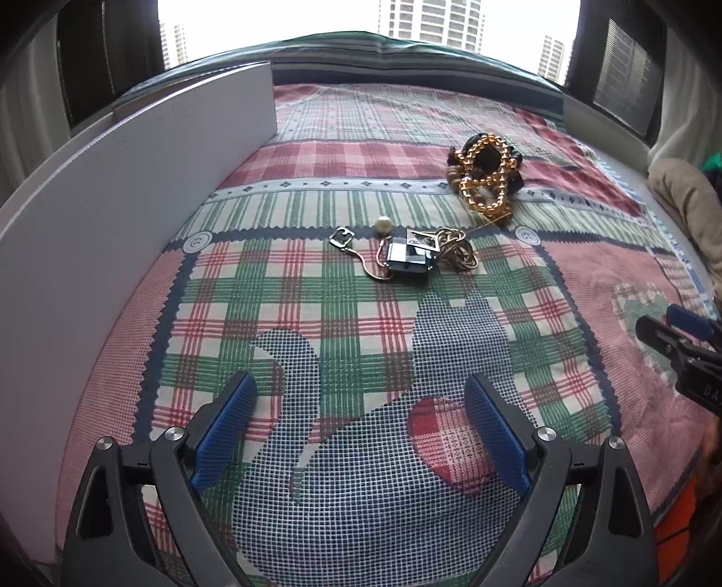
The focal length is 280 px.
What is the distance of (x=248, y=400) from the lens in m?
0.100

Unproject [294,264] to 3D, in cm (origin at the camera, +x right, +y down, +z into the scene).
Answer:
(-3.6, -2.0, 15.6)

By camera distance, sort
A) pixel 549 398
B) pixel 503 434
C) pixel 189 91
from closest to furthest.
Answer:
1. pixel 503 434
2. pixel 549 398
3. pixel 189 91

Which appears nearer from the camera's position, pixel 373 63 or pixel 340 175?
pixel 340 175

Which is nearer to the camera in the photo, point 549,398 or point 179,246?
point 549,398

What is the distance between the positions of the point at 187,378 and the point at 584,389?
7.99 inches

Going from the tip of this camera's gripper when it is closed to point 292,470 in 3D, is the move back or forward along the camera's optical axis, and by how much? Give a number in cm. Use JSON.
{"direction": "back", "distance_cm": 3.9}

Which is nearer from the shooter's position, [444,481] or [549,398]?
[444,481]

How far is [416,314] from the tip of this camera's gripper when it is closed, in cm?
4.1

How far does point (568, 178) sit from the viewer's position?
27.1cm

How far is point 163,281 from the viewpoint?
0.145m

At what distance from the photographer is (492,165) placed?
210 millimetres

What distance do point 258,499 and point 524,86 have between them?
83.2 centimetres

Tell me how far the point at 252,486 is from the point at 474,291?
0.146 m

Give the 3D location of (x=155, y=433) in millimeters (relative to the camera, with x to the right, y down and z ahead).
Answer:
(-93, 61, 91)

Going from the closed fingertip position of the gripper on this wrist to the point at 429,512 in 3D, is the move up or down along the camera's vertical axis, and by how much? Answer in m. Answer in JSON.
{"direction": "down", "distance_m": 0.046}

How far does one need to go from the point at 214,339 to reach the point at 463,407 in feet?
0.396

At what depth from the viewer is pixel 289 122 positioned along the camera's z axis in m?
0.321

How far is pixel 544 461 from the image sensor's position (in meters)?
0.053

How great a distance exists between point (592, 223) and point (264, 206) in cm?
31.4

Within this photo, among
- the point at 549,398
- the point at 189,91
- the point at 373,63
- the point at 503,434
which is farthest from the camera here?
the point at 373,63

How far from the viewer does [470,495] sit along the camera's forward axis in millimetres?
83

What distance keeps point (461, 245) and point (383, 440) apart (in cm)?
11.8

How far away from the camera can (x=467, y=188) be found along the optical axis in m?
0.190

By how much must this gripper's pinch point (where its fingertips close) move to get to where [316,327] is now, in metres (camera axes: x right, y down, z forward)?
(-0.020, -0.021, 0.001)

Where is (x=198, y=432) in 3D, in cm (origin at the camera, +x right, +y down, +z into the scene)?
(-4.9, 4.1, 6.7)

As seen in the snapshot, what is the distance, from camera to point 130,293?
0.136 meters
